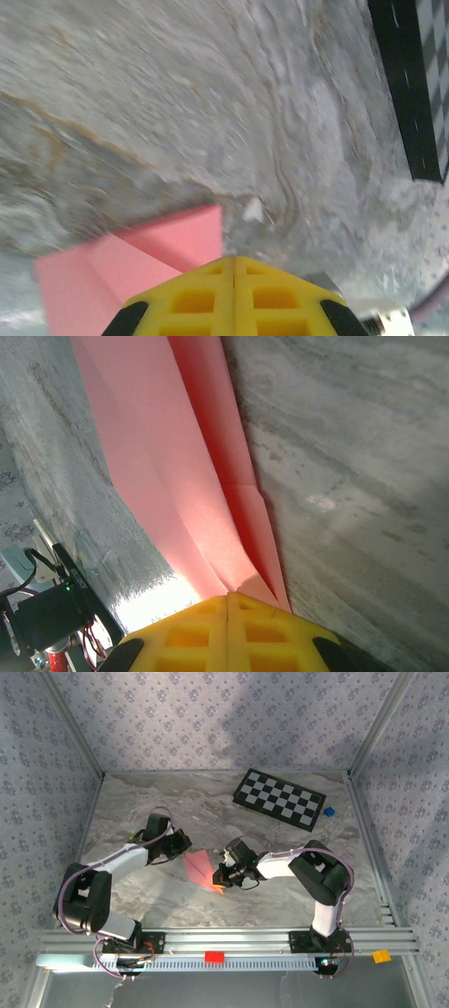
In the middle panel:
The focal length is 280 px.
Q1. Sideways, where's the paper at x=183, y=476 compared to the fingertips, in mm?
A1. left 14 mm

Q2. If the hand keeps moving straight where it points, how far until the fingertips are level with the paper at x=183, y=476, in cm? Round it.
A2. 1 cm

